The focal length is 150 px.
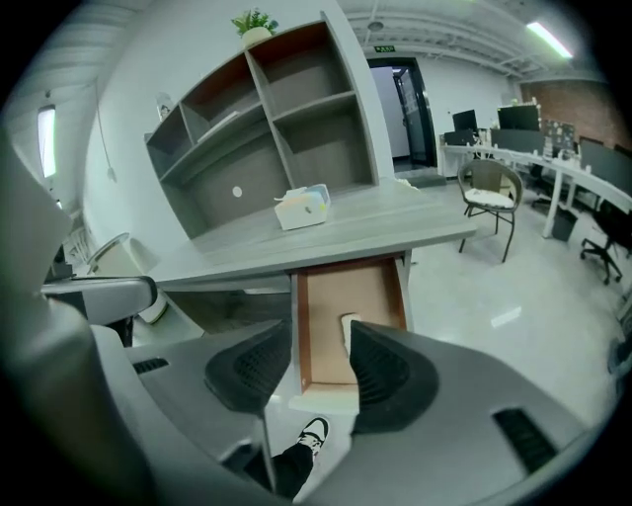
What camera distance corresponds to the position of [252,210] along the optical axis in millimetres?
632

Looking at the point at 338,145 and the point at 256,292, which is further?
the point at 256,292

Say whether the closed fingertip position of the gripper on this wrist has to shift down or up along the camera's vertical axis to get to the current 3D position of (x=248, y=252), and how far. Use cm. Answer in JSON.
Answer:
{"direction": "up", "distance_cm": 5.1}

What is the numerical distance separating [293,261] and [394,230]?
0.137 meters

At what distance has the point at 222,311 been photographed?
723 mm

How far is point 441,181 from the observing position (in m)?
2.256

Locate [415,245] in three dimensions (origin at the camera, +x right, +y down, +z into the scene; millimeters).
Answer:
(113, -7, 155)

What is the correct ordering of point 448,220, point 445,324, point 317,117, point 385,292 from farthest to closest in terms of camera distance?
1. point 445,324
2. point 317,117
3. point 385,292
4. point 448,220

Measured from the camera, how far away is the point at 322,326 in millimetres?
271

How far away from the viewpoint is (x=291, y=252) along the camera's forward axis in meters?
0.210

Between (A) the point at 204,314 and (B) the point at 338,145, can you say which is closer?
(B) the point at 338,145

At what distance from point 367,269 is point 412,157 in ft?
12.832

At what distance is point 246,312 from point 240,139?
0.790m

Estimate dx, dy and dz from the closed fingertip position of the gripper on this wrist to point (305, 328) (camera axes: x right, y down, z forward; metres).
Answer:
(-0.016, 0.090, 0.151)

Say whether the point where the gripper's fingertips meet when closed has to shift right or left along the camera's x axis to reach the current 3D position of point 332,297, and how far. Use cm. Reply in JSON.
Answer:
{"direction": "right", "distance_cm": 3.5}

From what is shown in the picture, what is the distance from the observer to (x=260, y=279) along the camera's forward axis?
0.907 ft

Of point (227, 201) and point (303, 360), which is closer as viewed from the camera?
point (303, 360)

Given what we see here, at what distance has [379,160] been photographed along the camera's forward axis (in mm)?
462

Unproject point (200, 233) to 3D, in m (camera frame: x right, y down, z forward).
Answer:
(-0.608, -0.091, 0.655)

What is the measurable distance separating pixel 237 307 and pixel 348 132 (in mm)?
955

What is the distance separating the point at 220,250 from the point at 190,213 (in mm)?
540

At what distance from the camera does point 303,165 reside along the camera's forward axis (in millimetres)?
500

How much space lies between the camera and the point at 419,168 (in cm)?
248.3

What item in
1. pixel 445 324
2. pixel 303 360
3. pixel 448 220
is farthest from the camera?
pixel 445 324

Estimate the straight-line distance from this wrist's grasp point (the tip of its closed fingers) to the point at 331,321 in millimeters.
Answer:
186

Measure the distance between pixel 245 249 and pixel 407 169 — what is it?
3432mm

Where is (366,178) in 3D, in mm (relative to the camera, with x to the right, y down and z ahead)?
(174, -261, 490)
